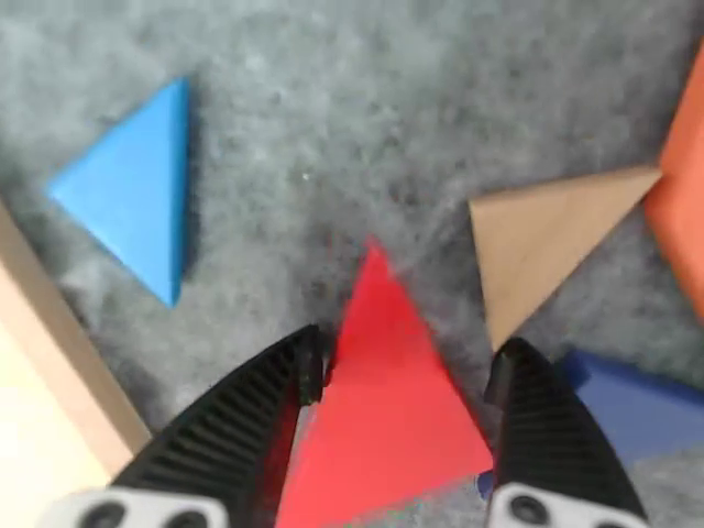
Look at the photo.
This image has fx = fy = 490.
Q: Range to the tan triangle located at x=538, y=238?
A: around 3.8 in
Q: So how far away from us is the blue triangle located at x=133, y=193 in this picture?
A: around 3.8 in
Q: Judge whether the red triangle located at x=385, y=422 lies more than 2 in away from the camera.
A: yes
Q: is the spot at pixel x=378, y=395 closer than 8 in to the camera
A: yes
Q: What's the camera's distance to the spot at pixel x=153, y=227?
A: around 3.9 in
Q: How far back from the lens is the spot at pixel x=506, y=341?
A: around 4.5 in
